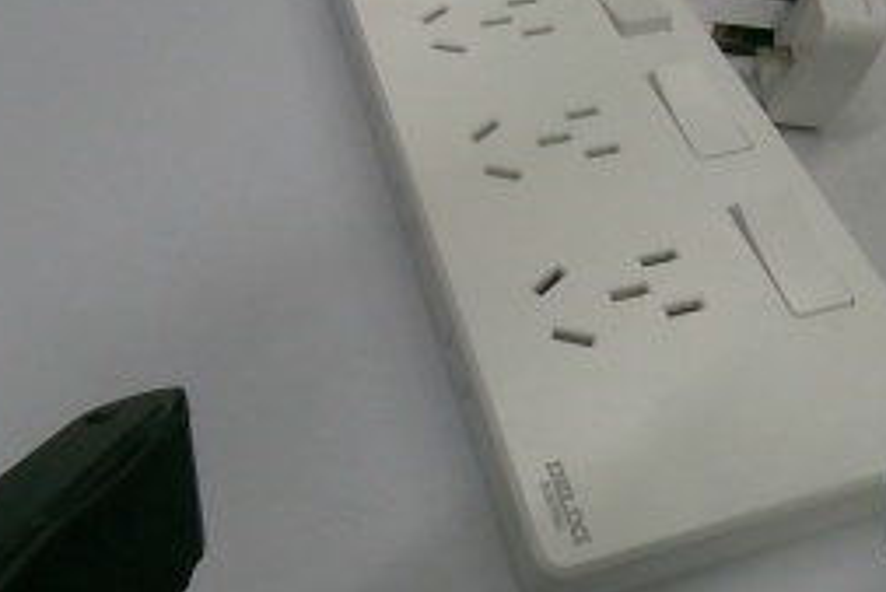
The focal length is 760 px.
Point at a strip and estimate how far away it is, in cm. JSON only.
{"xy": [618, 246], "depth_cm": 15.6}
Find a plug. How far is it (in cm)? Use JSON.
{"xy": [817, 29], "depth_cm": 18.4}
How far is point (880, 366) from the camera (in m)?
0.142
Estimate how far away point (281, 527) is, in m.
0.152
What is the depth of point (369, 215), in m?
0.192
